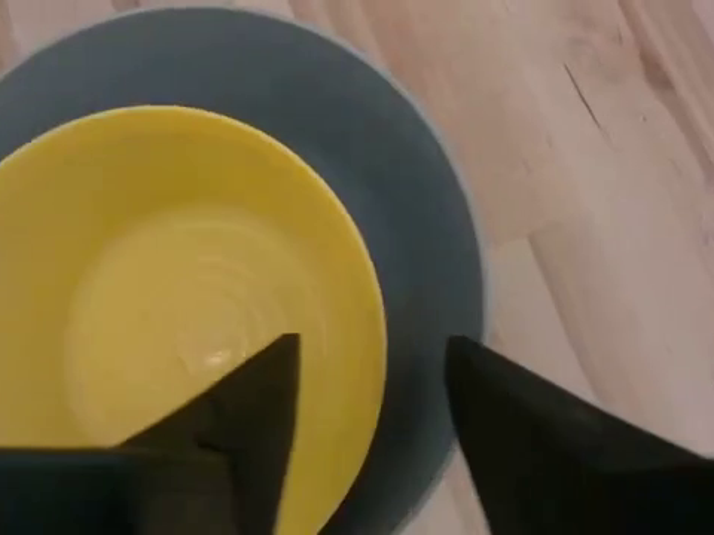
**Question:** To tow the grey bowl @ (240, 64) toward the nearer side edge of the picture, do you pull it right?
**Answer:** no

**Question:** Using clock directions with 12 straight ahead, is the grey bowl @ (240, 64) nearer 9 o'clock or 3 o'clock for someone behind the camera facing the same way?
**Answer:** 9 o'clock

